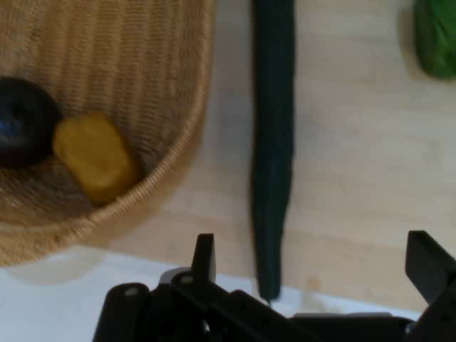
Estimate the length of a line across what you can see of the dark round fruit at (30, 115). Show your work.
Real size ≈ 7.2 cm
Opposite edges: (30, 82), (30, 164)
Size in pixels = 164 - 82 = 82 px
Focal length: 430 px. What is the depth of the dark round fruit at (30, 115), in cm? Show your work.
Depth = focal length * real size / size in pixels = 430 * 7.2 / 82 = 37.8 cm
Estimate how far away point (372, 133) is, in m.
0.378
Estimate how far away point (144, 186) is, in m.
0.311
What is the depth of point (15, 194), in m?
0.391
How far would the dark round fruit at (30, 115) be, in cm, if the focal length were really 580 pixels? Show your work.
Depth = focal length * real size / size in pixels = 580 * 7.2 / 82 = 50.9 cm
